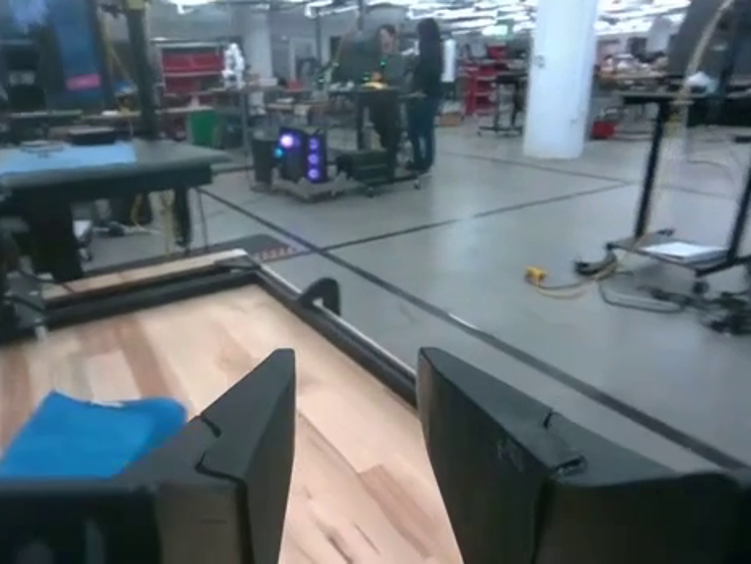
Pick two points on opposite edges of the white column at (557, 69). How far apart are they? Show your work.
True size ≈ 62.6 cm
Opposite edges: (530, 66), (592, 73)
Apparent size = sqrt((592 - 530)^2 + (73 - 66)^2) = 62 px
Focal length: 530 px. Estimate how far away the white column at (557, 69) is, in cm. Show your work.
Depth = focal length * true size / apparent size = 530 * 62.6 / 62 = 535.1 cm
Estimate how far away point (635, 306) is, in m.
2.764
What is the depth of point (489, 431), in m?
0.073
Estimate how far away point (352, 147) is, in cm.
557.9
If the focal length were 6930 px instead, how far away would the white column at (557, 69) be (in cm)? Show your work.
Depth = focal length * true size / apparent size = 6930 * 62.6 / 62 = 6997.1 cm
